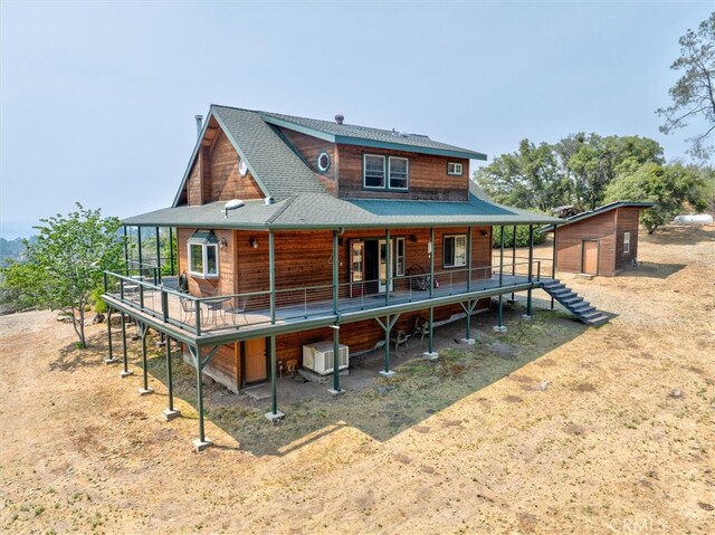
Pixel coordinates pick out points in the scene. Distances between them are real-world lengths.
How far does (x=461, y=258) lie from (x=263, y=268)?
9626mm

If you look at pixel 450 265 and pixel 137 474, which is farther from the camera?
pixel 450 265

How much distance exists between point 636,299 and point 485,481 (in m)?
18.6

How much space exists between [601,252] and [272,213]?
23.5 meters

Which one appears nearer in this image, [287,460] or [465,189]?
[287,460]

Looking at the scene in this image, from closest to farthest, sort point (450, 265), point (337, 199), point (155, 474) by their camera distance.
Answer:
point (155, 474)
point (337, 199)
point (450, 265)

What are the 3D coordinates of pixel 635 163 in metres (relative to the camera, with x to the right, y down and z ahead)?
(26.12, -9.78, 41.62)

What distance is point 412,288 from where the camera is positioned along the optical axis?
17250 mm

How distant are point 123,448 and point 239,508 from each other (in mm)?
4223

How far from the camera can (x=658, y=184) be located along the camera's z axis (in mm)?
35281

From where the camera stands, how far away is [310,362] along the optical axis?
45.5ft

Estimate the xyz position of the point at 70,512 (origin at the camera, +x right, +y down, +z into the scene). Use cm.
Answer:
(-535, 457, 826)

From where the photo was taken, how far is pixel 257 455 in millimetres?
9930

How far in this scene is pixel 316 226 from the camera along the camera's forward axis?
11617 mm

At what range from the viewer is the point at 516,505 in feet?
26.1

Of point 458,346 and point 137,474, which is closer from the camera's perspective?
point 137,474

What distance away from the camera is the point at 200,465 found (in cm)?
965

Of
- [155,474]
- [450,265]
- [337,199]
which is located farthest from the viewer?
[450,265]

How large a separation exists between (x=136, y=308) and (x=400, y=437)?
8742 mm

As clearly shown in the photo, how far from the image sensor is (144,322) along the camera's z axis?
12758 millimetres

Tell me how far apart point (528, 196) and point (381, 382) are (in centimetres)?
4365

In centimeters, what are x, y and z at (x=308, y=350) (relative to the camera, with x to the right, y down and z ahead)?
(-153, 260, 1389)

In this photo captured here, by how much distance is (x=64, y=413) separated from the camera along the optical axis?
1277cm
